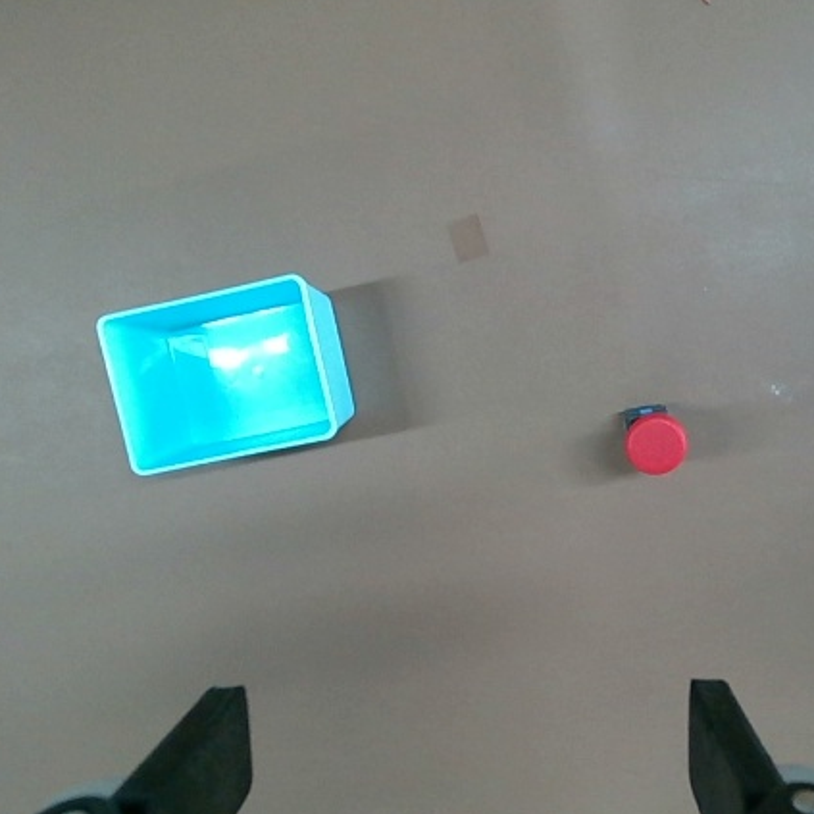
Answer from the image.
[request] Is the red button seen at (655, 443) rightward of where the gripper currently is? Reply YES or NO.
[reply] YES
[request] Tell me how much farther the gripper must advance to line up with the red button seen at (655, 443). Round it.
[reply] 31 centimetres
